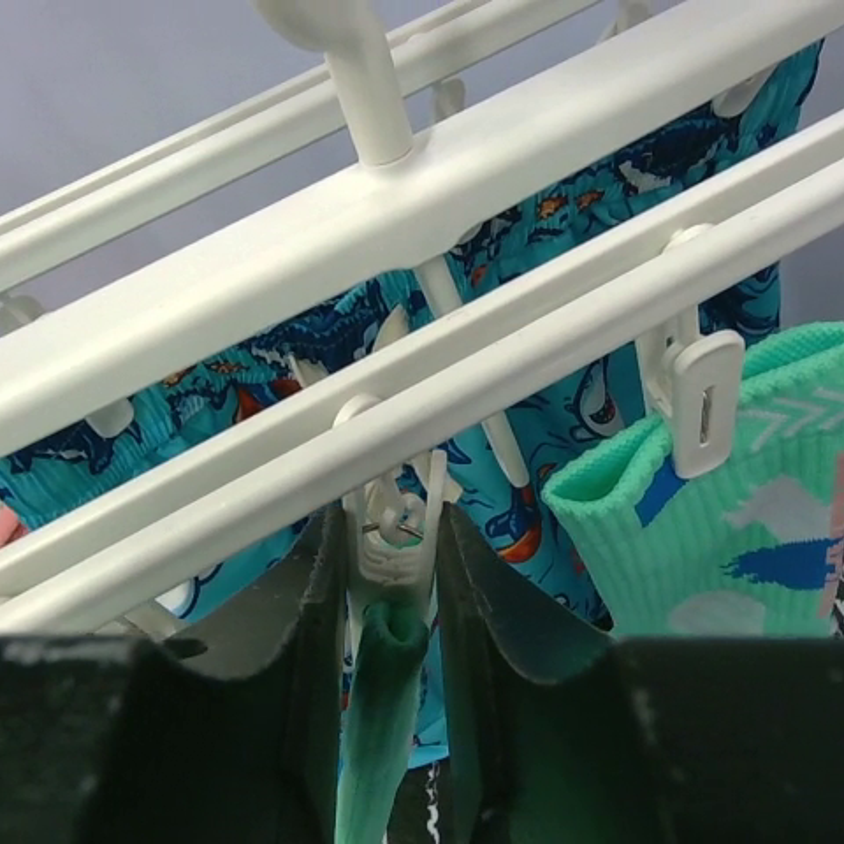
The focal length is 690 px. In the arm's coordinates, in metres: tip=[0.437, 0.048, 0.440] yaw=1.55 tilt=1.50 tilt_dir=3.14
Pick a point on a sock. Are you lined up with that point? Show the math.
Sock: at (380, 721)
Going straight down, the gripper lands at: (392, 519)
Error right in the picture ≈ -0.002 m
Error up in the picture ≈ -0.042 m
Picture right, in the arm's axes = (cos(yaw), sin(yaw)) = (cos(1.55), sin(1.55)) = (0.021, 1.000)
Picture up, in the arm's axes = (-sin(yaw), cos(yaw)) = (-1.000, 0.021)
Move = error right × picture right + error up × picture up = -0.002 × (0.021, 1.000) + (-0.042) × (-1.000, 0.021) = (0.042, -0.003) m
New position = tip + move = (0.437, 0.048) + (0.042, -0.003) = (0.479, 0.045) m
Length of the move = √(0.042² + (-0.003)²) = 0.042 m
Lined up (within 0.02 m)? 0.042 ≥ 0.02, so no
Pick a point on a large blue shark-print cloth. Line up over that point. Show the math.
Large blue shark-print cloth: at (60, 473)
Going straight down, the gripper lands at: (392, 519)
Error right in the picture ≈ -0.118 m
Error up in the picture ≈ 0.048 m
Picture right, in the arm's axes = (cos(yaw), sin(yaw)) = (cos(1.55), sin(1.55)) = (0.021, 1.000)
Picture up, in the arm's axes = (-sin(yaw), cos(yaw)) = (-1.000, 0.021)
Move = error right × picture right + error up × picture up = -0.118 × (0.021, 1.000) + 0.048 × (-1.000, 0.021) = (-0.050, -0.117) m
New position = tip + move = (0.437, 0.048) + (-0.050, -0.117) = (0.387, -0.069) m
Length of the move = √((-0.050)² + (-0.117)²) = 0.127 m
Lined up before the move (within 0.02 m)? 0.127 ≥ 0.02, so no
